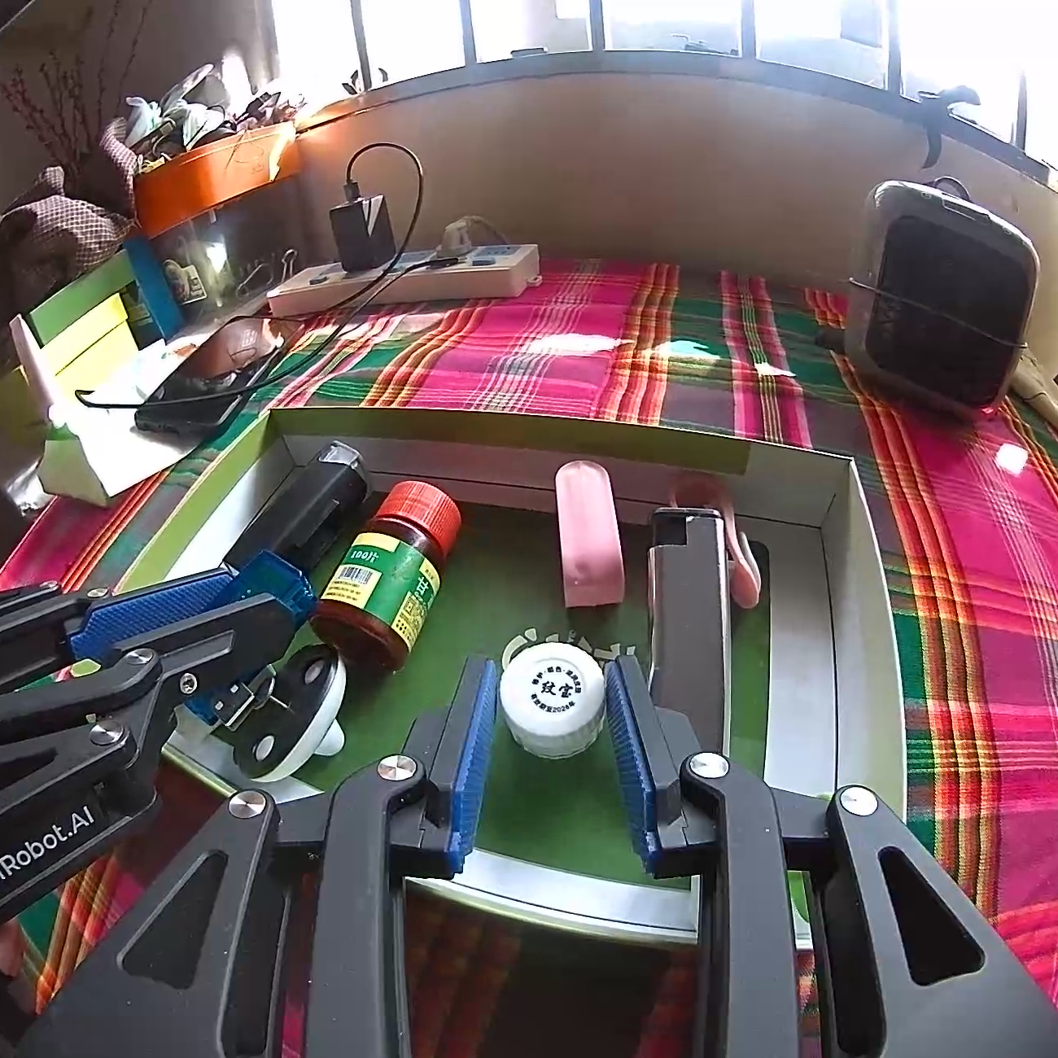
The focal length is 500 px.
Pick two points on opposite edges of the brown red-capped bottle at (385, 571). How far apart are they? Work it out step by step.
Actual size ≈ 3.1 cm
Opposite edges: (345, 553), (437, 594)
Size in pixels = √((437 - 345)² + (594 - 553)²) = 101 px
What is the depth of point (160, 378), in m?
0.263
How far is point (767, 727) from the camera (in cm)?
12.6
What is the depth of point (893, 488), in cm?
19.0
